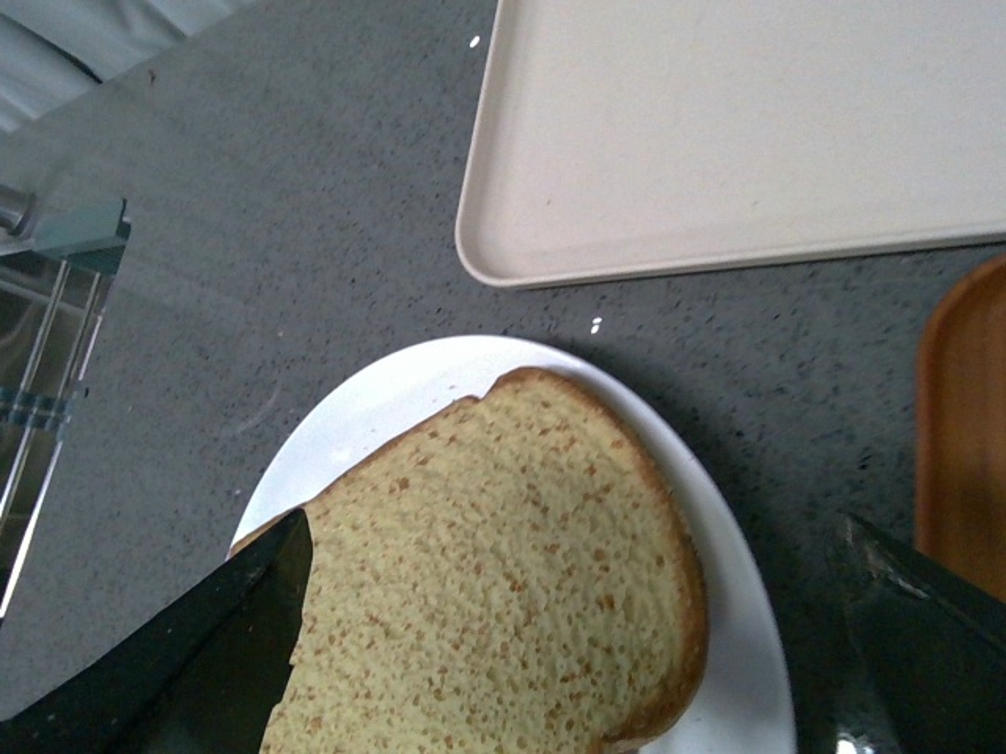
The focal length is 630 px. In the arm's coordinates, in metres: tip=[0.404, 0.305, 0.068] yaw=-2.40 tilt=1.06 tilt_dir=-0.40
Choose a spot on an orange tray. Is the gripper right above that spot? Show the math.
Orange tray: at (962, 349)
Where the gripper would land: (703, 565)
Error right in the image ≈ 0.063 m
Error up in the image ≈ 0.048 m
Image right, in the arm's axes = (cos(yaw), sin(yaw)) = (cos(-2.40), sin(-2.40)) = (-0.737, -0.675)
Image up, in the arm's axes = (-sin(yaw), cos(yaw)) = (0.675, -0.737)
Move = error right × image right + error up × image up = 0.063 × (-0.737, -0.675) + 0.048 × (0.675, -0.737) = (-0.014, -0.078) m
Target = tip + move = (0.404, 0.305) + (-0.014, -0.078) = (0.390, 0.227) m
Length of the move = √((-0.014)² + (-0.078)²) = 0.079 m
Lined up (within 0.02 m)? 0.079 ≥ 0.02, so no
